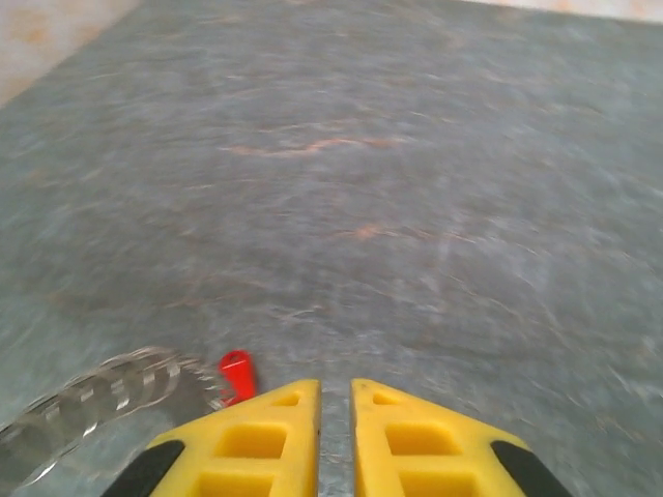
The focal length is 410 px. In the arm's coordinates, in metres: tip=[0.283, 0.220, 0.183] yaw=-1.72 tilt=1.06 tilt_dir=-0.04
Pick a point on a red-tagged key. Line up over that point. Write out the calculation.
Red-tagged key: pixel (240, 378)
Where the gripper would land: (392, 470)
Offset right in the picture ≈ -0.096 m
Offset up in the picture ≈ 0.055 m
Picture right, in the arm's axes = (cos(yaw), sin(yaw)) = (cos(-1.72), sin(-1.72)) = (-0.149, -0.989)
Picture up, in the arm's axes = (-sin(yaw), cos(yaw)) = (0.989, -0.149)
Move = offset right × picture right + offset up × picture up = -0.096 × (-0.149, -0.989) + 0.055 × (0.989, -0.149) = (0.069, 0.087) m
New position = tip + move = (0.283, 0.220) + (0.069, 0.087) = (0.352, 0.307) m
Distance to move = √(0.069² + 0.087²) = 0.111 m
Lined up to begin with (within 0.02 m)? 0.111 ≥ 0.02, so no
